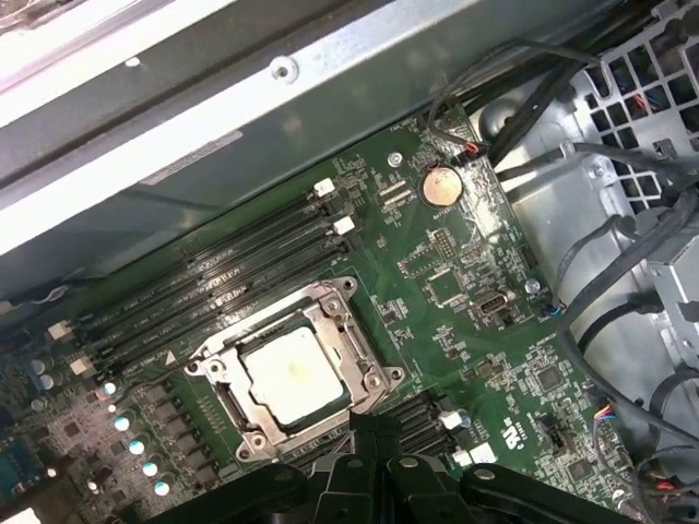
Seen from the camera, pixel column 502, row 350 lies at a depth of 24 centimeters.
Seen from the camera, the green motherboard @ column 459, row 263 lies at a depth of 23 centimeters.
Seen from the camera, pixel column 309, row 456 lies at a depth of 24 centimeters.
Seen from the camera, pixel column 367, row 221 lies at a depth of 23 centimeters.
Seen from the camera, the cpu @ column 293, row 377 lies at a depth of 23 centimeters.
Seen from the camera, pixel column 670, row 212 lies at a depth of 16 centimeters.
